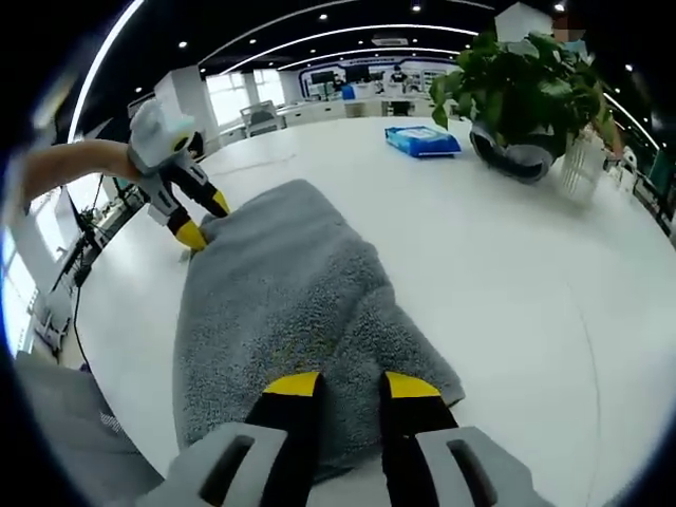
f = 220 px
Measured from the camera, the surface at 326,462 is 8.0 centimetres away.
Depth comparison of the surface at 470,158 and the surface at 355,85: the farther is the surface at 355,85.
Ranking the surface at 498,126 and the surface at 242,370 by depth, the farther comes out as the surface at 498,126.
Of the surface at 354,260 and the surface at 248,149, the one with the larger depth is the surface at 248,149.
